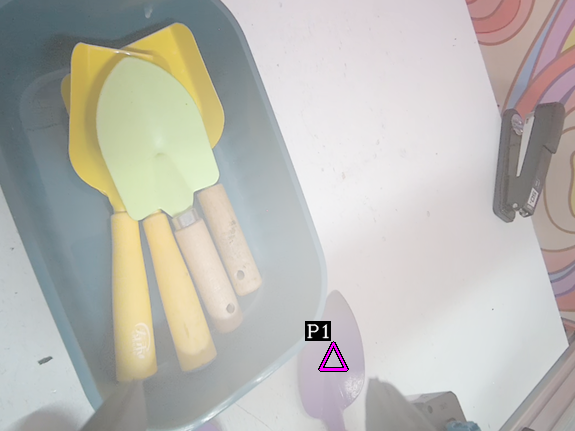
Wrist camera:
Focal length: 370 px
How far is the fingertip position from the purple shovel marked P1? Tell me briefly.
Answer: Around 256 mm to the purple shovel marked P1.
